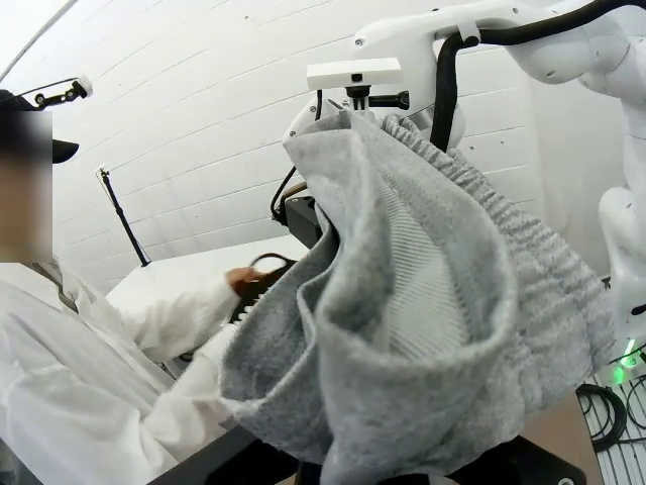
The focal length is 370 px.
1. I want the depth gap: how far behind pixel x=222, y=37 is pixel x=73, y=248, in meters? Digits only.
0.84
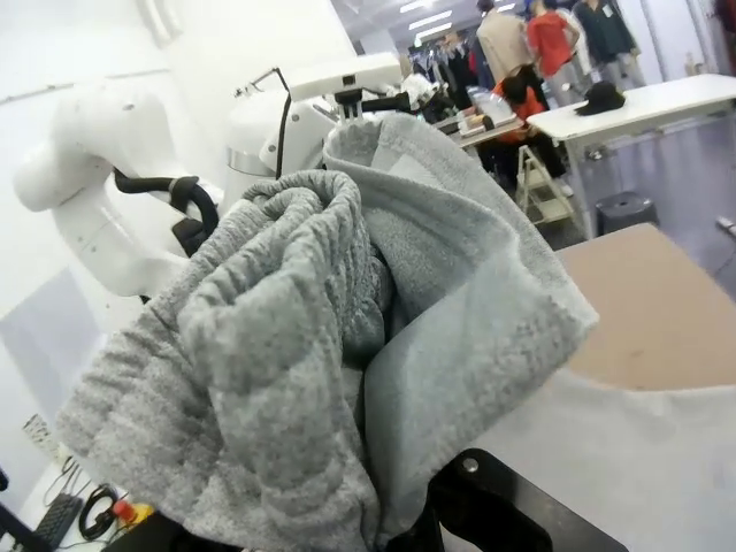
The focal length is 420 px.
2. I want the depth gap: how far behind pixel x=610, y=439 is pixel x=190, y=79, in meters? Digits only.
3.24
